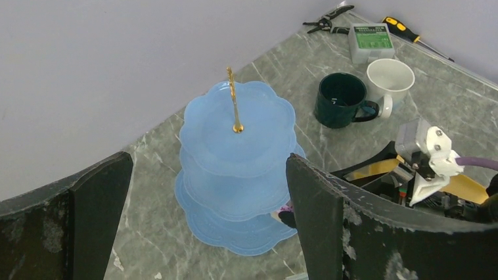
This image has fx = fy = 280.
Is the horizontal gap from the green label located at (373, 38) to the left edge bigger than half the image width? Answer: Yes.
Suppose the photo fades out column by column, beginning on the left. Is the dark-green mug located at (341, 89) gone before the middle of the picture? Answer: No.
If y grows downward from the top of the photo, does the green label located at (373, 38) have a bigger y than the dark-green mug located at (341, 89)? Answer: No.
